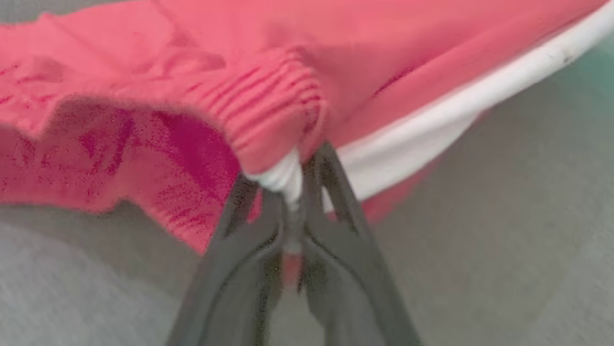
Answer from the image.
[request] the depth at the surface at x=156, y=267?
[reply] 186mm
[request] the depth at the surface at x=514, y=311?
[reply] 201mm
[request] the depth at the surface at x=612, y=191?
[reply] 256mm
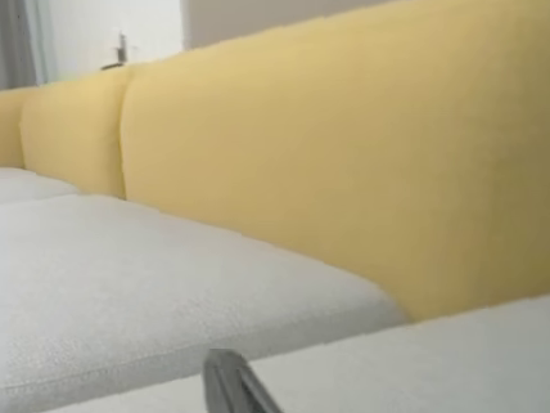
[request] the depth at the surface at x=321, y=113?
[reply] 1005mm
[request] the depth at the surface at x=144, y=236?
[reply] 1043mm
[request] the depth at the surface at x=452, y=326?
[reply] 599mm
